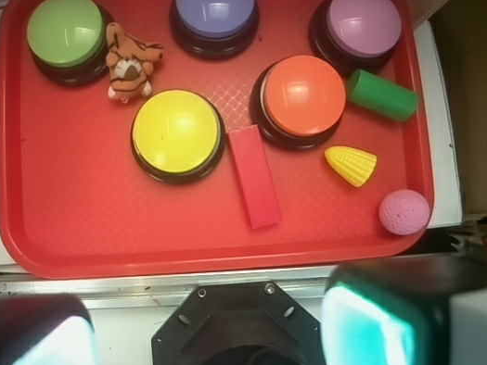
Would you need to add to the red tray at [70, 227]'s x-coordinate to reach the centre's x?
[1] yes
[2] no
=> [1]
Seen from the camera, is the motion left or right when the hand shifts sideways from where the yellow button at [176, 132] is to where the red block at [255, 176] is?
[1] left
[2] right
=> [2]
